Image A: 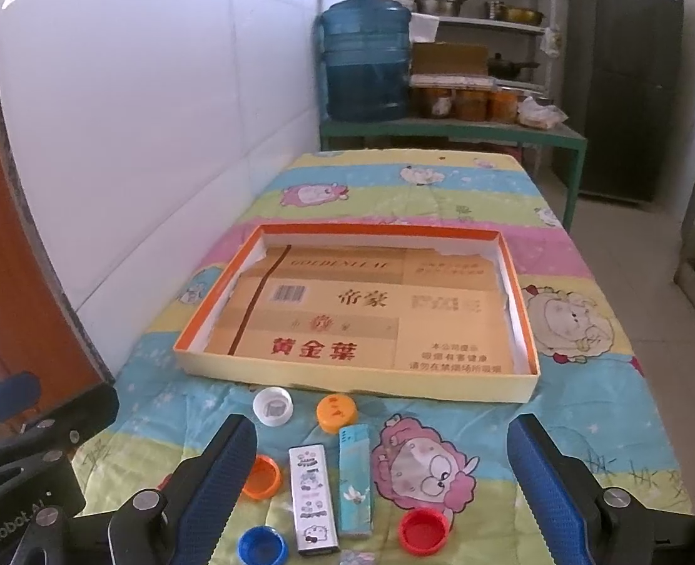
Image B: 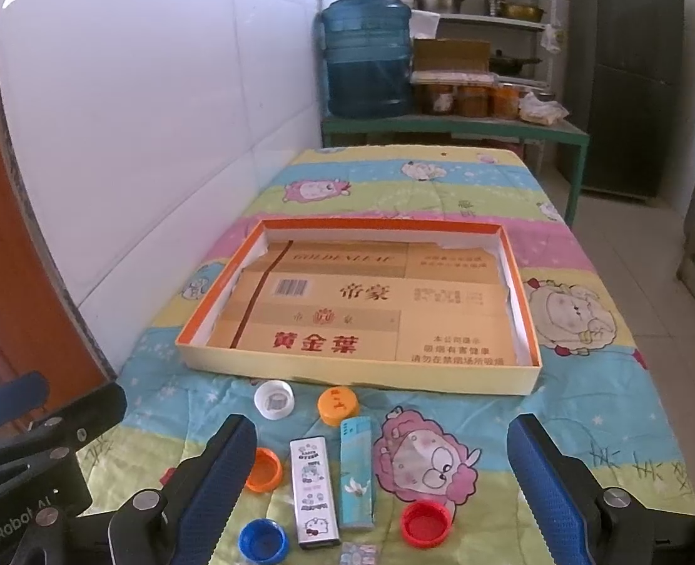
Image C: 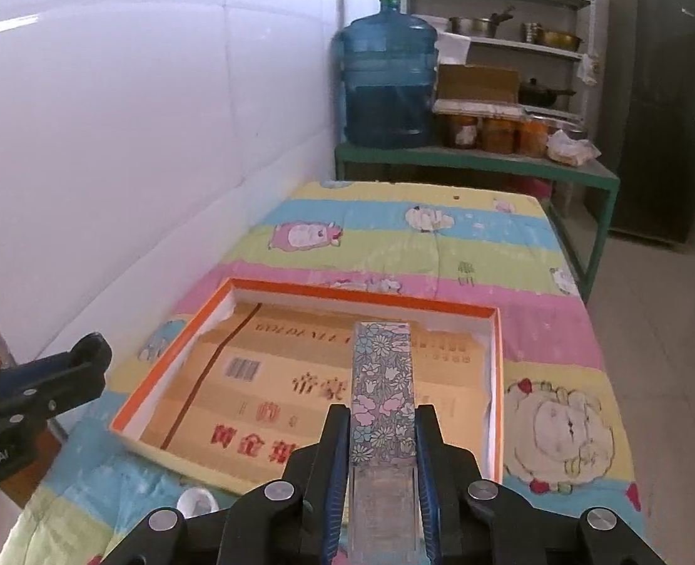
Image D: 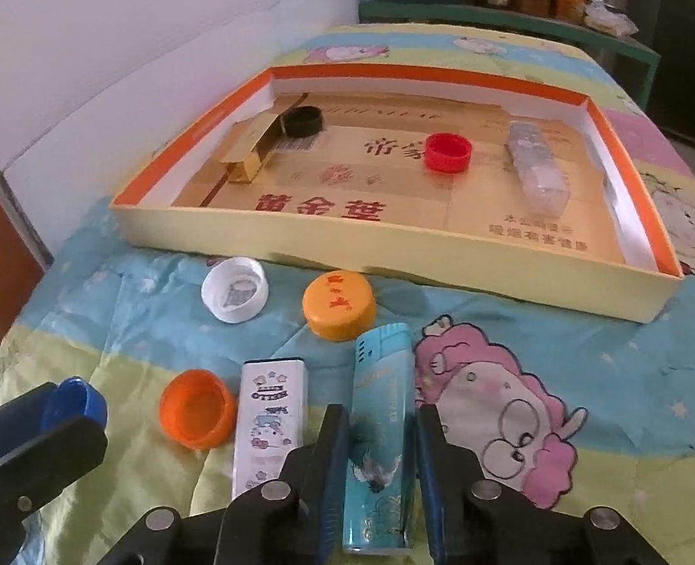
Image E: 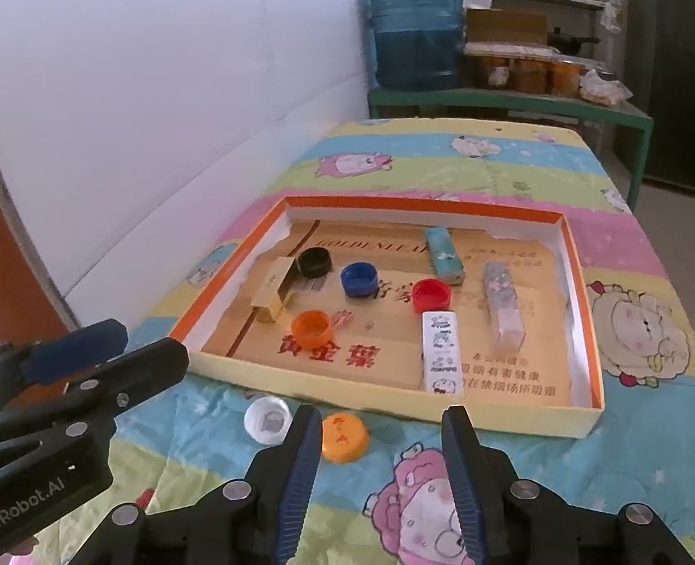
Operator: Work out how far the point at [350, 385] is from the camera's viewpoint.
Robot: 21.7 centimeters
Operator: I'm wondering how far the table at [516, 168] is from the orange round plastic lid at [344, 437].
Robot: 45.7 centimeters
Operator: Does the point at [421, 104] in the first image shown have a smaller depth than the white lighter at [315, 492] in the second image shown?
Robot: no
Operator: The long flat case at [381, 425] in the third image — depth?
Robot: 10.8 centimeters
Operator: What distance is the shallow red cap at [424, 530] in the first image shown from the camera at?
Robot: 19.7 centimeters
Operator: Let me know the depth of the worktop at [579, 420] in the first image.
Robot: 24.7 centimeters
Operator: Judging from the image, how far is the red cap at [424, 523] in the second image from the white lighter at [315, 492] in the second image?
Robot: 7.1 centimeters
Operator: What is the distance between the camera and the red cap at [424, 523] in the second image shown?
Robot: 19.7 centimeters
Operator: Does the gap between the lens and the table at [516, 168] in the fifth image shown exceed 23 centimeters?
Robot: yes
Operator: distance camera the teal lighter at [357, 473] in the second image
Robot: 22.4 centimeters
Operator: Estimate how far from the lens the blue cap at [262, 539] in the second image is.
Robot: 19.7 centimeters
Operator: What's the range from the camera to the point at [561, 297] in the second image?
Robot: 35.9 centimeters
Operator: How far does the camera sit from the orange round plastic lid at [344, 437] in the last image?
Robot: 21.0 centimeters
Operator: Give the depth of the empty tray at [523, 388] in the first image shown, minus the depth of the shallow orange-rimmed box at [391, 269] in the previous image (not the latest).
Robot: 8.9 centimeters
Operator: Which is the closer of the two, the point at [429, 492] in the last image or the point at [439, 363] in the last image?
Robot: the point at [429, 492] in the last image
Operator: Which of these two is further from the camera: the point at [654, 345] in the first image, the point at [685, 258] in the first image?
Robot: the point at [685, 258] in the first image
